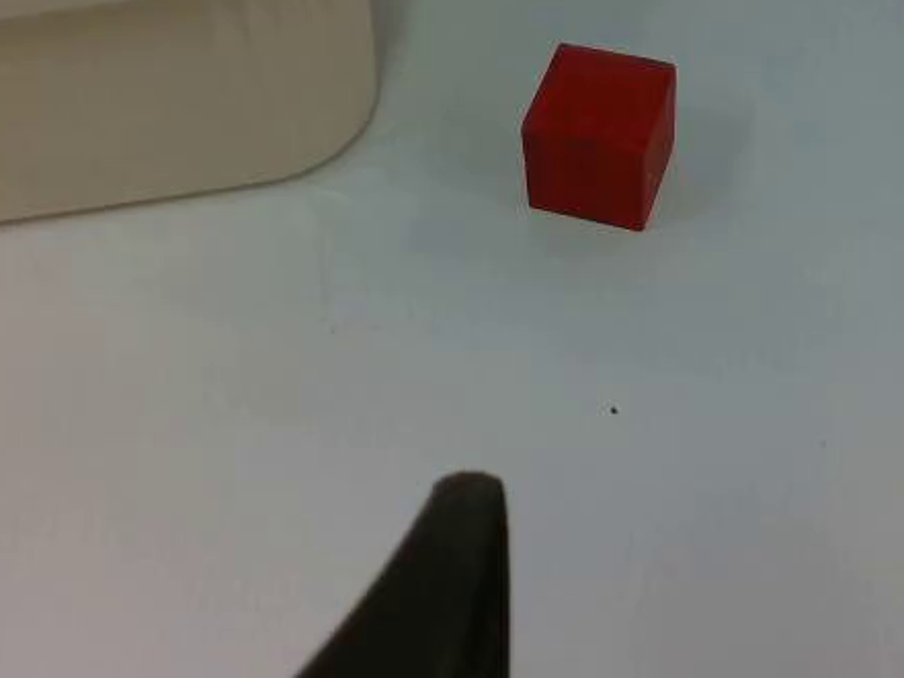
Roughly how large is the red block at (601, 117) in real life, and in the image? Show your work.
Real span: about 6.7 cm
Endpoints: (580, 216), (616, 54)
Span in the image = sqrt((616 - 580)^2 + (216 - 54)^2) = 166 px
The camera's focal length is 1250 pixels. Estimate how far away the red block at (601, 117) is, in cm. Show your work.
Depth = focal length * real span / span in the image = 1250 * 6.7 / 166 = 50.5 cm
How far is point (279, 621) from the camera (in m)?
0.403
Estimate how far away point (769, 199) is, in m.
0.512
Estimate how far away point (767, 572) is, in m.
0.408
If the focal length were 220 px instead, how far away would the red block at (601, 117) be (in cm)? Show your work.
Depth = focal length * real span / span in the image = 220 * 6.7 / 166 = 8.9 cm
